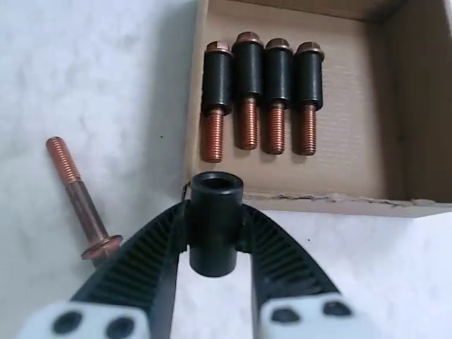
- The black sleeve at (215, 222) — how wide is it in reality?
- 2.3 centimetres.
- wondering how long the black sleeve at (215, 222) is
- 4.3 centimetres.
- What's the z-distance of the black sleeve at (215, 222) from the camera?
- 12.0 centimetres.
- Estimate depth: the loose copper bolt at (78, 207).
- 17.0 centimetres.
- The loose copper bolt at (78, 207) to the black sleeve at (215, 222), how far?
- 9.1 centimetres.
